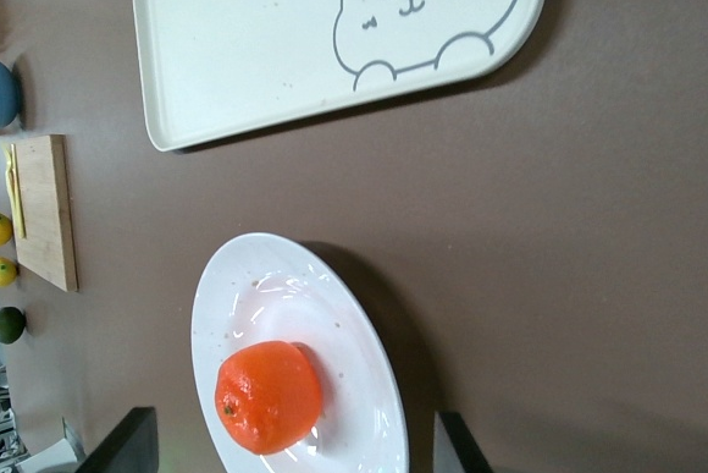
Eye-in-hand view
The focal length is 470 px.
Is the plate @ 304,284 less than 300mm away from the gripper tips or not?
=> yes
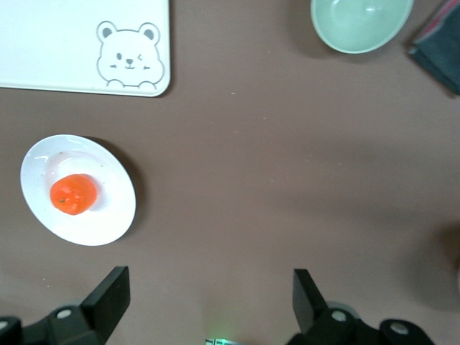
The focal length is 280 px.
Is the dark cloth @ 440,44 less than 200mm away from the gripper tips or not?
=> no
